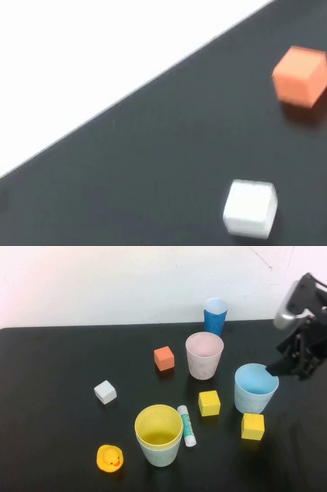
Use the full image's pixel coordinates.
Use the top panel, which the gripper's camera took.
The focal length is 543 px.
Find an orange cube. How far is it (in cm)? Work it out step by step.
Position in the image: (301, 75)
Edge pixels: (295, 106), (306, 48)
Apparent size = sqrt((306 - 295)^2 + (106 - 48)^2) = 59 px
Physical size ≈ 5.6 cm
Depth = focal length * physical size / apparent size = 543 * 5.6 / 59 = 51.5 cm
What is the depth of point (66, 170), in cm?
58.3
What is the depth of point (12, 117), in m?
0.579
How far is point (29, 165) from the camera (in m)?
0.610
